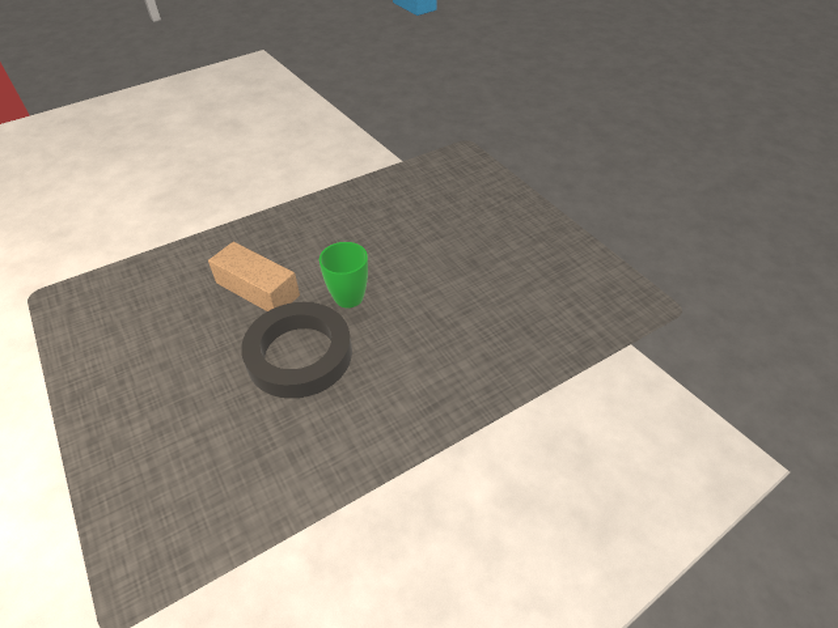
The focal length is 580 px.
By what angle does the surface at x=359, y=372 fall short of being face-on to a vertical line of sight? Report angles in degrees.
0
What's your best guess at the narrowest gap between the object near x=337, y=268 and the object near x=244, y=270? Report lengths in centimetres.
3.4
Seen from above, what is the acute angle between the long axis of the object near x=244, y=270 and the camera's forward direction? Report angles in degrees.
55
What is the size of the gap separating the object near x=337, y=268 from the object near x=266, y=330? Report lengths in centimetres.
1.8
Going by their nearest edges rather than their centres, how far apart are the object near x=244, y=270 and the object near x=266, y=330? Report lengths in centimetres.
0.9
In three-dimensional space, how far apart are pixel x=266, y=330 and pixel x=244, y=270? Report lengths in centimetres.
8.9
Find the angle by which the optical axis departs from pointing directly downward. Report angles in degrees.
42
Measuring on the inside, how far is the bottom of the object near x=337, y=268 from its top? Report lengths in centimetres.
6.1
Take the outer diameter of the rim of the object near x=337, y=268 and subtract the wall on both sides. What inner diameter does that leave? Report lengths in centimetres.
5.0
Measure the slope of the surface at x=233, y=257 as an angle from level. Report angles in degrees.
0
